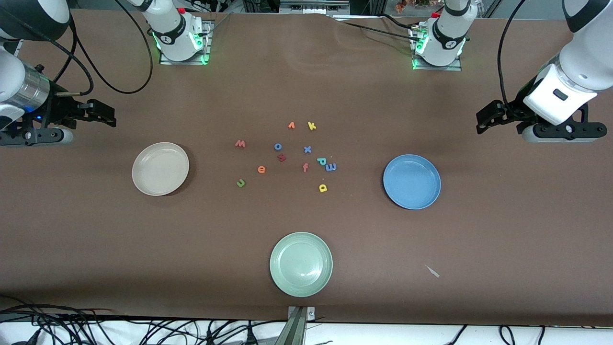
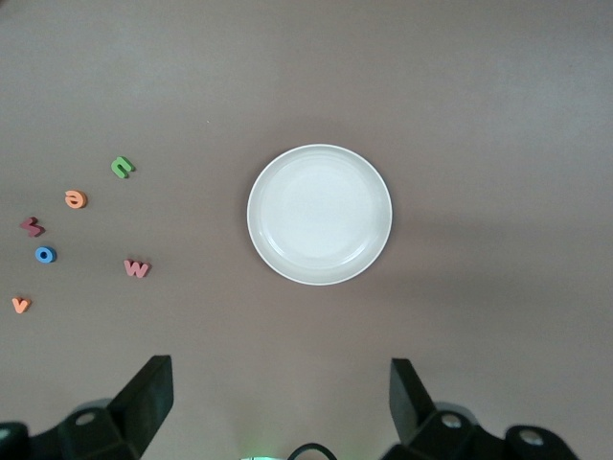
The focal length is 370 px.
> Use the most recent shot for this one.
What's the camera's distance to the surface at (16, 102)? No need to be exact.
20 inches
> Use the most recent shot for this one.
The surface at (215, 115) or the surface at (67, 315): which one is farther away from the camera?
the surface at (67, 315)
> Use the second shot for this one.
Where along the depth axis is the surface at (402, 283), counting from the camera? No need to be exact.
22 inches
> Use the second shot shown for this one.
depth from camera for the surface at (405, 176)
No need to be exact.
20 inches
